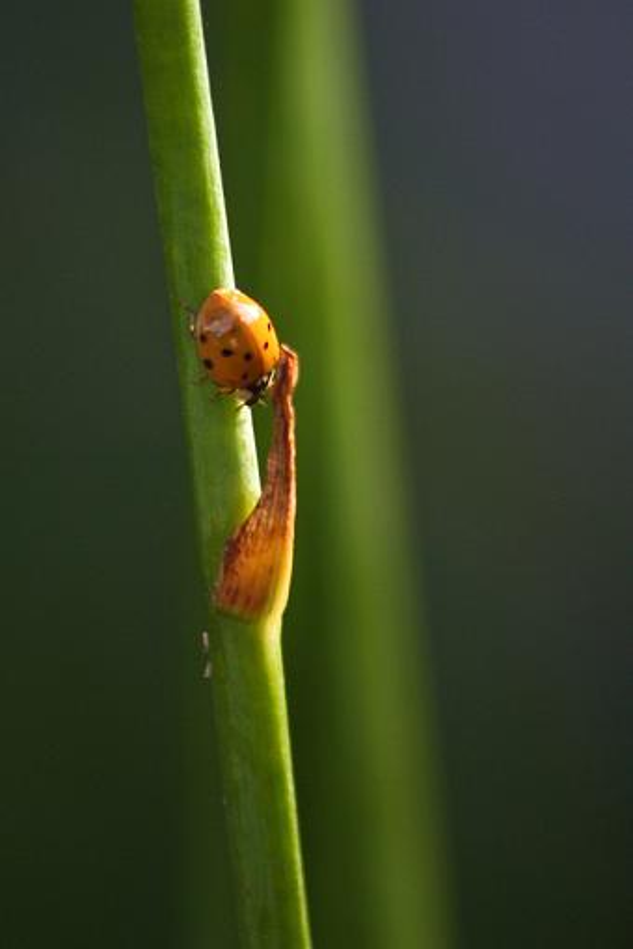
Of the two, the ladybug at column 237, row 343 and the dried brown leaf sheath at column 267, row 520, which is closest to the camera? The dried brown leaf sheath
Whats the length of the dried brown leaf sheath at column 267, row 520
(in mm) About 14 millimetres
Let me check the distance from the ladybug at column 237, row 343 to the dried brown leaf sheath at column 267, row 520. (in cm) About 2.7 centimetres
